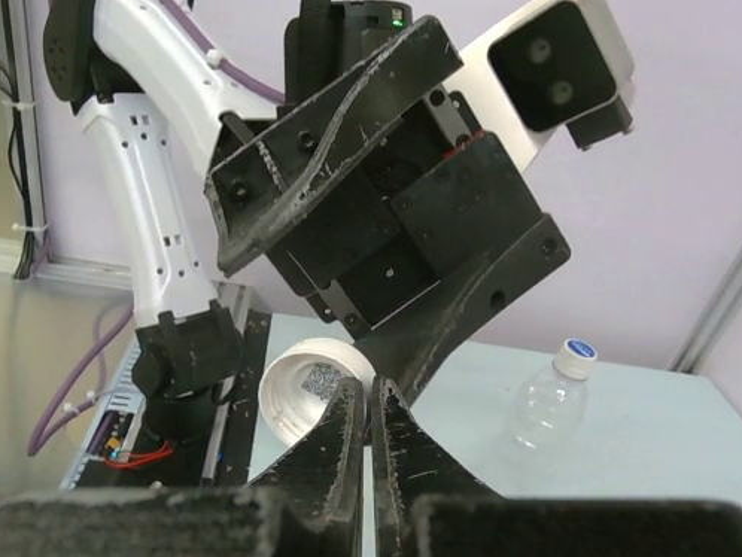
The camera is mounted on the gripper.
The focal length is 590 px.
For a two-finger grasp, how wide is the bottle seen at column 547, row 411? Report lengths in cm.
approximately 5.4 cm
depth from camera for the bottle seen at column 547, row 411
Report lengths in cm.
approximately 52.4 cm
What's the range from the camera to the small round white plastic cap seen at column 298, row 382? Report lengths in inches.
approximately 6.3 in
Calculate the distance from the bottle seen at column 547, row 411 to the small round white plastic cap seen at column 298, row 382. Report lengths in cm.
approximately 41.0 cm
